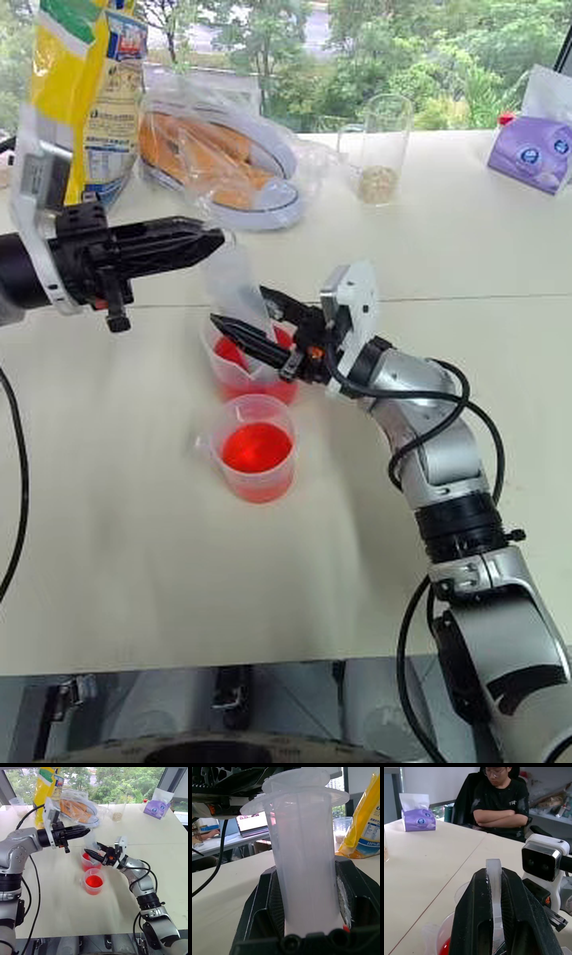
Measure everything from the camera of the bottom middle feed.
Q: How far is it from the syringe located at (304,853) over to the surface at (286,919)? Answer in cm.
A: about 3.9 cm
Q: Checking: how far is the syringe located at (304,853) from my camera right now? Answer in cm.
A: about 7.5 cm
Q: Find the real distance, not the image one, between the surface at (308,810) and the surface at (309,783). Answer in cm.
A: about 1.4 cm
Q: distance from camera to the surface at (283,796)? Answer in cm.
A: about 7.2 cm
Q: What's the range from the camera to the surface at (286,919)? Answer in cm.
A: about 8.6 cm
